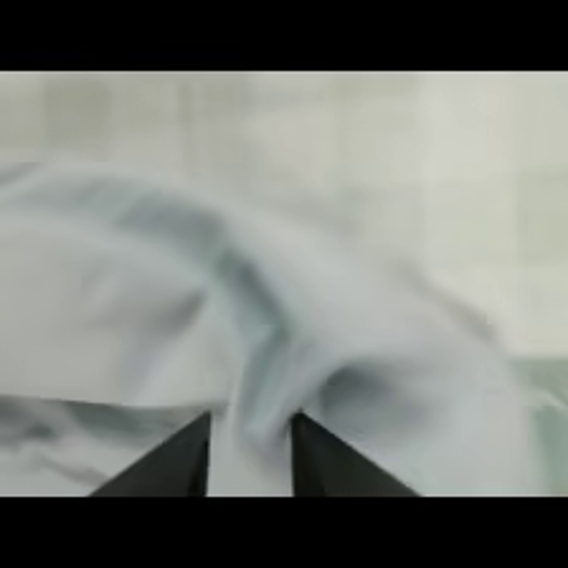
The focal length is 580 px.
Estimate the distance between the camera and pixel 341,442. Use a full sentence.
In this image, the depth of pixel 341,442 is roughly 16.8 centimeters.
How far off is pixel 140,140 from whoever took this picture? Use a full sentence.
Pixel 140,140 is at a depth of 31.2 centimeters.
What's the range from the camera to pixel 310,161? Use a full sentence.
Looking through the camera, pixel 310,161 is about 28.4 centimeters away.
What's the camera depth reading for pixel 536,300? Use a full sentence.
By my estimate, pixel 536,300 is 25.9 centimeters from the camera.
